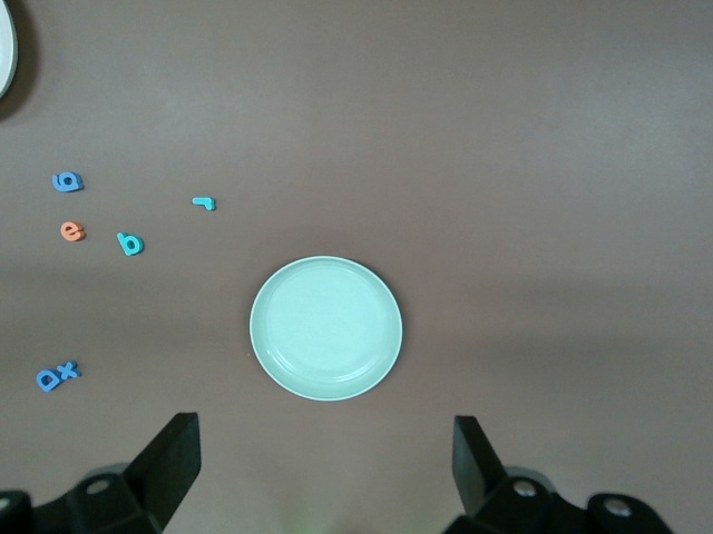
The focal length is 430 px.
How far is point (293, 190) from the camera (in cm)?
54.7
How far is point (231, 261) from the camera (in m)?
0.571
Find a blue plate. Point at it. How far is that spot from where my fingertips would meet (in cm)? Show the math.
Where the fingertips would meet: at (330, 425), depth ~ 16.4 cm
Blue plate: at (325, 317), depth ~ 57.5 cm
Forward = object depth - fingertip depth = 57.5 - 16.4 = 41.1 cm
Right of the fingertips ~ -3.4 cm
Down from the fingertips ~ 0.5 cm
Distance = sqrt(forward**2 + right**2 + down**2) = sqrt(41.1**2 + (-3.4)**2 + 0.5**2) = 41.2 cm
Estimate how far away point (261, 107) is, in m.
0.529
